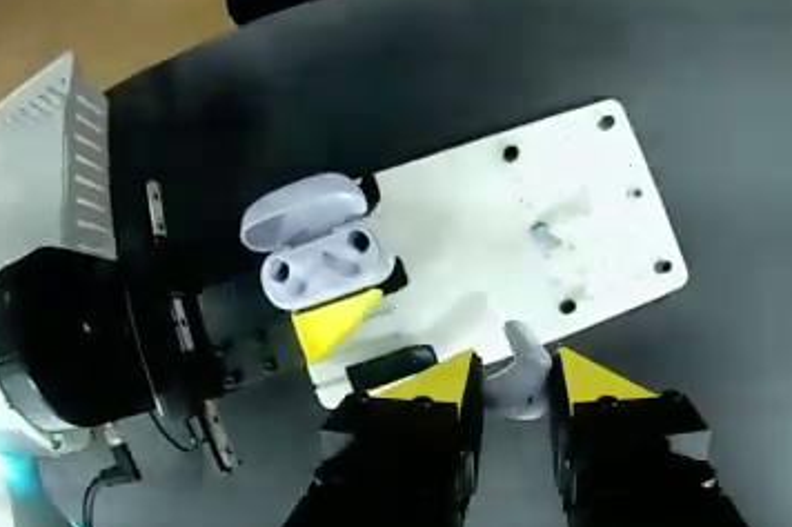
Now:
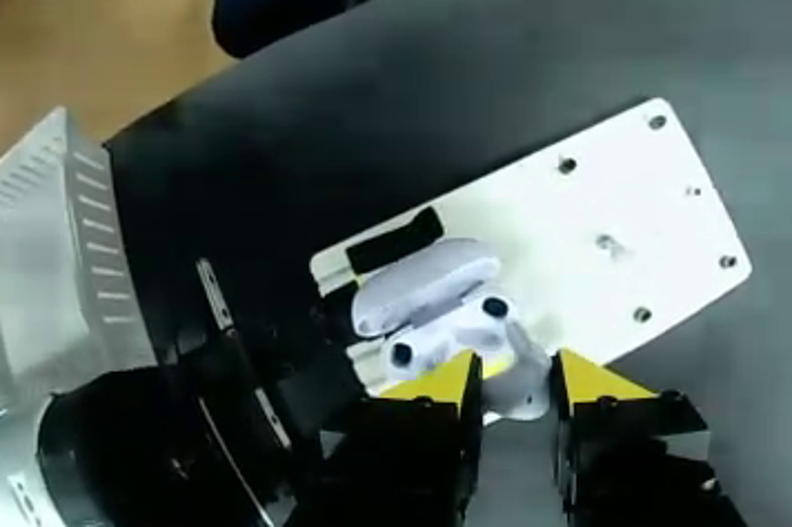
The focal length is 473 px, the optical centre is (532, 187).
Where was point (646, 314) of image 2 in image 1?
[571, 307]
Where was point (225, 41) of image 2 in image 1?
[234, 10]
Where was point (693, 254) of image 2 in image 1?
[626, 254]
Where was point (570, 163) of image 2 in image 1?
[513, 151]
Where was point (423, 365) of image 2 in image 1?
[302, 283]
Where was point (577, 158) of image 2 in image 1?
[520, 148]
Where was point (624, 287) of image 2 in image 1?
[552, 278]
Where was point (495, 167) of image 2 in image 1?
[440, 149]
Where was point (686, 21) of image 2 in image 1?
[655, 29]
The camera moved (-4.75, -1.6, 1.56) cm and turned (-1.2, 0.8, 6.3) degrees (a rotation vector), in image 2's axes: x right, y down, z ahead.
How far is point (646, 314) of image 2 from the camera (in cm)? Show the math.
Match in image 1: (571, 307)
Lens distortion: small
With the camera's turn undone = (571, 307) rotated by (1.2, -0.8, -6.3) degrees = (576, 292)
Shift in x = 576 - 646 = -70 px
Pixels from centre = 576 - 532 = 44 px
Depth = (focal length × move right - pixels from centre × move ahead) / shift = (473 × (-4.75) - 44 × 1.56) / (-70) = (-2246.75 - 68.64) / (-70) = -2315.39 / (-70) = 33.1 cm
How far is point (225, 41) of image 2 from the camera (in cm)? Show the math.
Match in image 1: (234, 10)
Lens distortion: too large to triangulate
Estimated depth ≈ 69.1 cm
